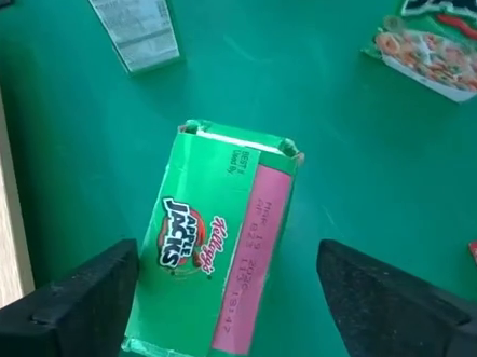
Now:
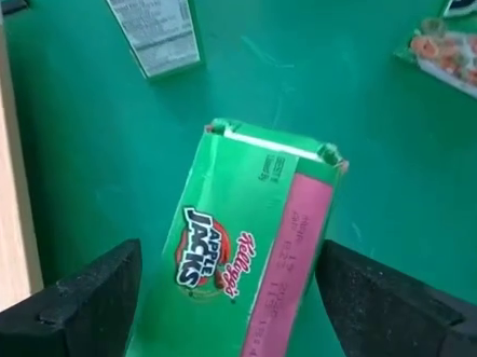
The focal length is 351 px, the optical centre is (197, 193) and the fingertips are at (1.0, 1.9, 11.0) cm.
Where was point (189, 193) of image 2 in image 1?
[167, 185]
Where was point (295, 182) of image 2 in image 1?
[258, 173]
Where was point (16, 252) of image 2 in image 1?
[5, 238]
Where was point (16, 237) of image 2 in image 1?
[5, 225]
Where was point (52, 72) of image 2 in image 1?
[37, 67]
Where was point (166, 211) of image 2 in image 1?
[147, 198]
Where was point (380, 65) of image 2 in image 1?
[349, 60]
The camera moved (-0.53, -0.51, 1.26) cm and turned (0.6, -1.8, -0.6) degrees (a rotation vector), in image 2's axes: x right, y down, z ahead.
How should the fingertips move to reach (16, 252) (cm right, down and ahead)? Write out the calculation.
Match in image 1: (5, 238)
Lens distortion: small
Corrected for the turn = (5, 238) rotated by (-0.6, 1.8, 0.6) degrees = (18, 239)
Disparity in y = 239 - 252 = -13 px
Pixels from centre = 239 - 193 = 46 px
Depth = (focal length * move down - pixels from centre * move ahead) / disparity = (351 * (-0.51) - 46 * 1.26) / (-13) = (-179.01 - 57.96) / (-13) = -236.97 / (-13) = 18.2 cm
Right of the camera = (x - centre x) * depth / focal length = (16 - 197) * 18.2 / 351 = -9.4 cm
Down from the camera = (y - centre y) * depth / focal length = (252 - 193) * 18.2 / 351 = 3.1 cm
Offset = (right, down, depth) - fingertips = (-9.4, 3.1, 18.2) - (1.0, 1.9, 11.0) = (-10.4, 1.2, 7.2) cm
Between the fingers? no
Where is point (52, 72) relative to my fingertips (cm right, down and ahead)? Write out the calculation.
Match in image 1: (37, 67)
Lens distortion: small
Corrected for the turn = (37, 67) rotated by (-0.6, 1.8, 0.6) degrees = (52, 71)
Disparity in y = 71 - 72 = -1 px, too small to triangulate
Estimated depth ≈ 24.7 cm
Right of the camera = (x - centre x) * depth / focal length = (52 - 197) * 24.7 / 351 = -10.2 cm
Down from the camera = (y - centre y) * depth / focal length = (72 - 193) * 24.7 / 351 = -8.5 cm
Offset = (right, down, depth) - fingertips = (-10.2, -8.5, 24.7) - (1.0, 1.9, 11.0) = (-11.2, -10.4, 13.7) cm
Between the fingers? no
